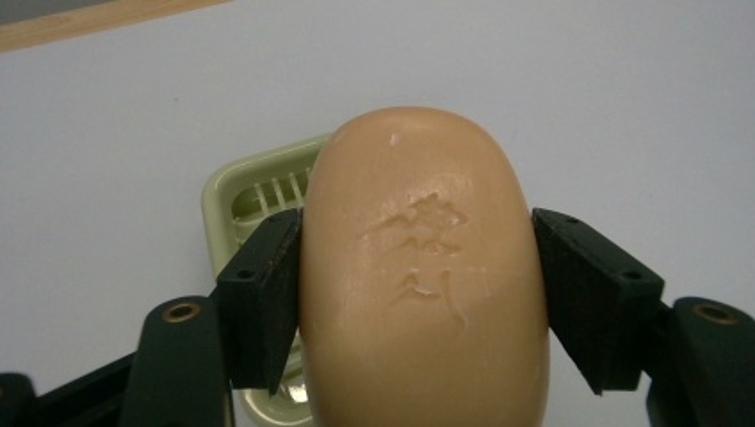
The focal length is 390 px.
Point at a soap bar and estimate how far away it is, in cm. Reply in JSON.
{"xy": [422, 322], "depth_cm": 7.3}
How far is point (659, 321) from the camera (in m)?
0.07
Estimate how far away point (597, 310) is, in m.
0.07
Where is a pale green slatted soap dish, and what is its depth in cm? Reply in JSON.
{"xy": [255, 187], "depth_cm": 18.8}
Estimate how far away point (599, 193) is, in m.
0.21
